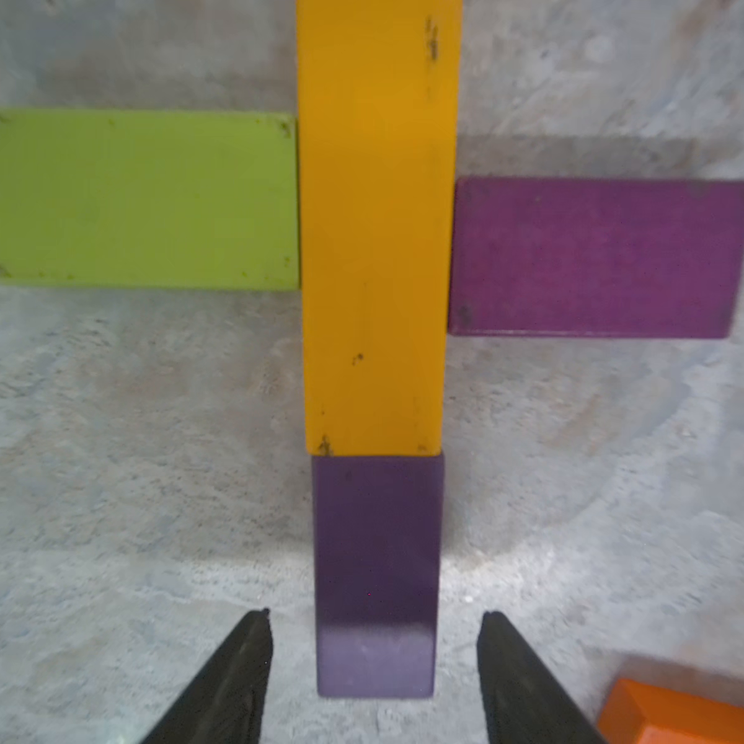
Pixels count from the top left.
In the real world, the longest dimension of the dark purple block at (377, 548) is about 2.3 inches.
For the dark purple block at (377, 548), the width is 1.1 inches.
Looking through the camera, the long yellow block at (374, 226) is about 3.1 inches away.
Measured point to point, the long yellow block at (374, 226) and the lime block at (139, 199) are 1.7 inches apart.
